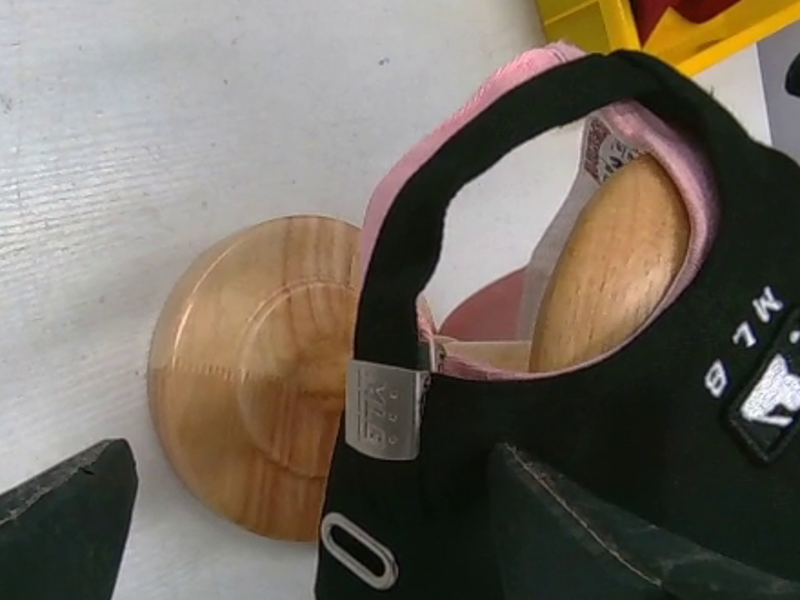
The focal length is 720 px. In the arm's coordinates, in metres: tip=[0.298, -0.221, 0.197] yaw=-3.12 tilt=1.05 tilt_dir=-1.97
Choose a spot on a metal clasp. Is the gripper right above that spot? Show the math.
Metal clasp: pixel (384, 413)
Where the gripper would land: (74, 429)
Offset right in the image ≈ 0.017 m
Offset up in the image ≈ 0.010 m
Image right, in the arm's axes = (cos(yaw), sin(yaw)) = (cos(-3.12), sin(-3.12)) = (-1.000, -0.022)
Image up, in the arm's axes = (-sin(yaw), cos(yaw)) = (0.022, -1.000)
Move = offset right × image right + offset up × image up = 0.017 × (-1.000, -0.022) + 0.010 × (0.022, -1.000) = (-0.017, -0.010) m
New position = tip + move = (0.298, -0.221) + (-0.017, -0.010) = (0.281, -0.231) m
Length of the move = √((-0.017)² + (-0.010)²) = 0.01972 m
Lined up (within 0.02 m)? 0.01972 < 0.02, so yes
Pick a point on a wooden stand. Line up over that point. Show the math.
Wooden stand: pixel (250, 391)
Where the gripper would land: (74, 429)
Offset right in the image ≈ 0.067 m
Offset up in the image ≈ 0.016 m
Image right, in the arm's axes = (cos(yaw), sin(yaw)) = (cos(-3.12), sin(-3.12)) = (-1.000, -0.022)
Image up, in the arm's axes = (-sin(yaw), cos(yaw)) = (0.022, -1.000)
Move = offset right × image right + offset up × image up = 0.067 × (-1.000, -0.022) + 0.016 × (0.022, -1.000) = (-0.067, -0.017) m
New position = tip + move = (0.298, -0.221) + (-0.067, -0.017) = (0.231, -0.238) m
Length of the move = √((-0.067)² + (-0.017)²) = 0.069 m
Lined up before moving (within 0.02 m)? 0.069 ≥ 0.02, so no
